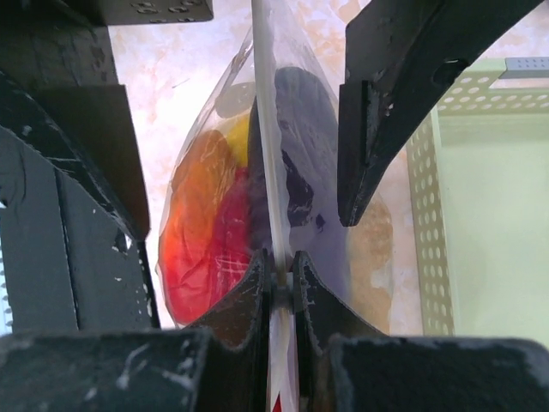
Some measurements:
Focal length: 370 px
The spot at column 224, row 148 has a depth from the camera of 18 cm.
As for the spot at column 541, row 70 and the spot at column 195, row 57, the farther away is the spot at column 195, row 57.
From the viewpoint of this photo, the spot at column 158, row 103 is 36 cm away.
